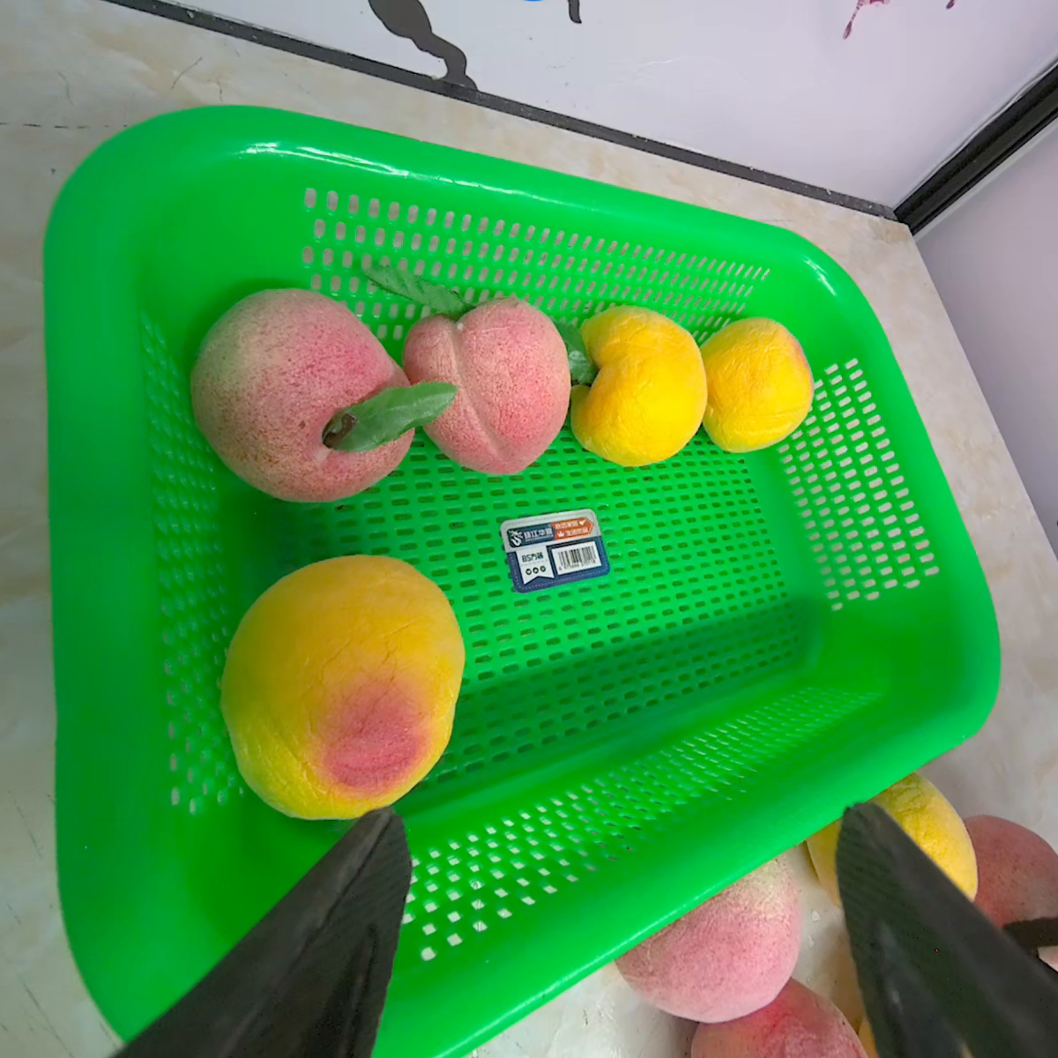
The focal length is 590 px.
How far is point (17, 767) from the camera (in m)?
0.183
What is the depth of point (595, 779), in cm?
25.7
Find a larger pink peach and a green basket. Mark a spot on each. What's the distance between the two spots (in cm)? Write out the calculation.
Larger pink peach: at (294, 361), depth: about 19.2 cm
Green basket: at (700, 696), depth: about 31.5 cm
Gap across the image: about 20.3 cm
Depth gap = 31.5 - 19.2 = 12.3 cm
Straight-line distance = sqrt(gap across the image^2 + depth gap^2) = sqrt(20.3^2 + 12.3^2) = 23.7 cm
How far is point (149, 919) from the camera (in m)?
0.120
